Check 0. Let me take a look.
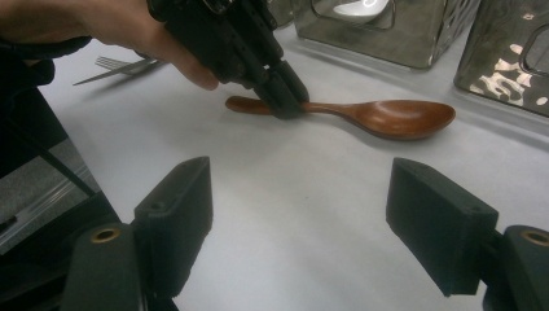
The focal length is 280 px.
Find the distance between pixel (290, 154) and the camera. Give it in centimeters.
21.9 cm
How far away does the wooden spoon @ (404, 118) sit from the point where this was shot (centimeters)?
19.5 cm
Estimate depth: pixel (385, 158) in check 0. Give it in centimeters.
19.8 cm
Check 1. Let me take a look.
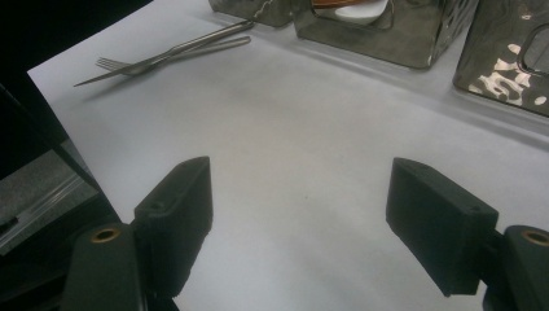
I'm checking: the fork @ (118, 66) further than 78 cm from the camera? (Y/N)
N
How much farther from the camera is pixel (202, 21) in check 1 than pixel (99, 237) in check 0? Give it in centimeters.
33.7 cm
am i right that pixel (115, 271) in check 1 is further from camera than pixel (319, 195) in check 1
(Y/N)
N
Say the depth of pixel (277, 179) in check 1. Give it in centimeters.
20.9 cm
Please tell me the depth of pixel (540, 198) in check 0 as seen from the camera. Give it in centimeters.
15.9 cm
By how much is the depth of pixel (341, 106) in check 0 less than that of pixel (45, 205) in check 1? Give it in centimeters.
105.8 cm
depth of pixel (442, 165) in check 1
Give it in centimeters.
18.6 cm
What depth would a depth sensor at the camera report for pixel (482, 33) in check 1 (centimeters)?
17.9 cm
